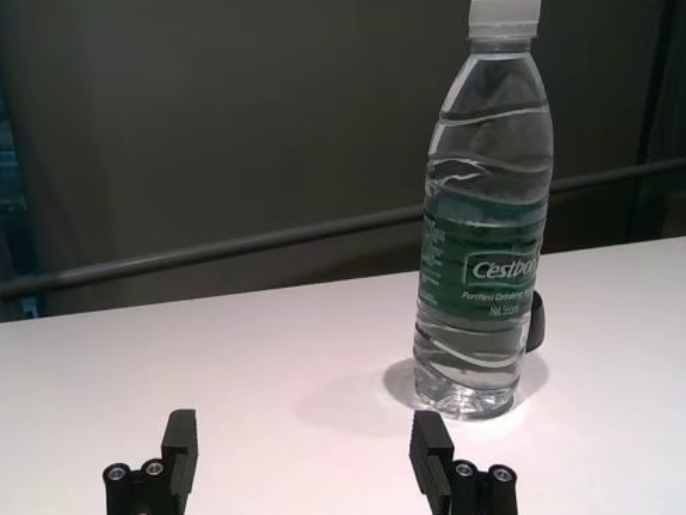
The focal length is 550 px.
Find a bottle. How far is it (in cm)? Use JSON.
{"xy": [491, 145], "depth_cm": 26.3}
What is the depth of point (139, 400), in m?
0.359
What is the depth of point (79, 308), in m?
0.900
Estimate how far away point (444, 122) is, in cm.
28.0
